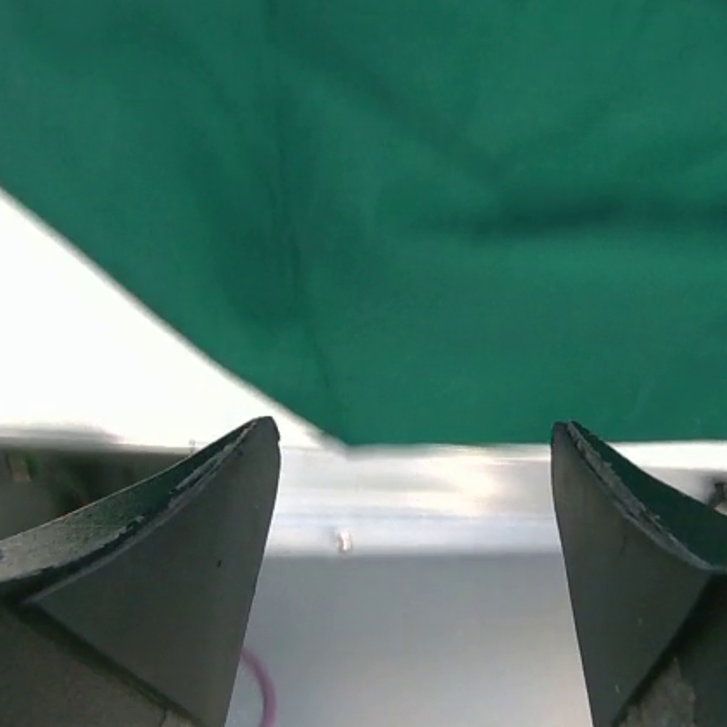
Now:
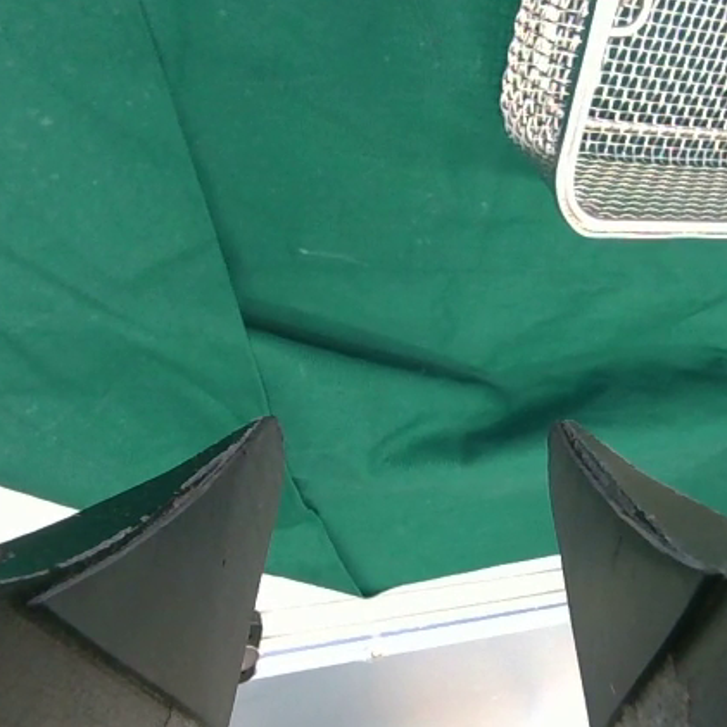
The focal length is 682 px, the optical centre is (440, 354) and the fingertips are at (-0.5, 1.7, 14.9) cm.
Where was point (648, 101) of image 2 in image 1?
out of view
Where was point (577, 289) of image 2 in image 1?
[595, 95]
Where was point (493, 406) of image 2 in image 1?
[502, 207]
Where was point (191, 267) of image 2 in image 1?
out of view
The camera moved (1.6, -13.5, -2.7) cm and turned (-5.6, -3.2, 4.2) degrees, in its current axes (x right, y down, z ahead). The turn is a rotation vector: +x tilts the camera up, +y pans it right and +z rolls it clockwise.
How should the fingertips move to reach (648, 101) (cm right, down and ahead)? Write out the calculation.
Match in image 1: out of view, so can't triangulate
Estimated depth ~ 28.8 cm
Right of the camera ~ 8.9 cm
Down from the camera ~ -10.8 cm
From the fingertips = (right, down, depth) - fingertips = (8.9, -10.8, 28.8) - (-0.5, 1.7, 14.9) = (9.4, -12.5, 13.9) cm
Between the fingers? no
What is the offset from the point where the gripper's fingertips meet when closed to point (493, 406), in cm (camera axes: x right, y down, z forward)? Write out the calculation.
Match in image 1: (502, 207)
Lens distortion: small
With the camera's turn undone = (502, 207) rotated by (5.6, 3.2, -4.2) degrees = (529, 129)
Shift in y = 129 - 406 = -277 px
Pixels from centre = 129 - 354 = -225 px
Depth = (focal length * move down - pixels from centre * move ahead) / shift = (682 * (-13.5) - (-225) * (-2.7)) / (-277) = (-9207 - 607.5) / (-277) = -9814.5 / (-277) = 35.4 cm
Right of the camera = (x - centre x) * depth / focal length = (493 - 440) * 35.4 / 682 = 2.8 cm
Down from the camera = (y - centre y) * depth / focal length = (406 - 354) * 35.4 / 682 = 2.7 cm
From the fingertips = (right, down, depth) - fingertips = (2.8, 2.7, 35.4) - (-0.5, 1.7, 14.9) = (3.3, 1.0, 20.5) cm
Between the fingers? no
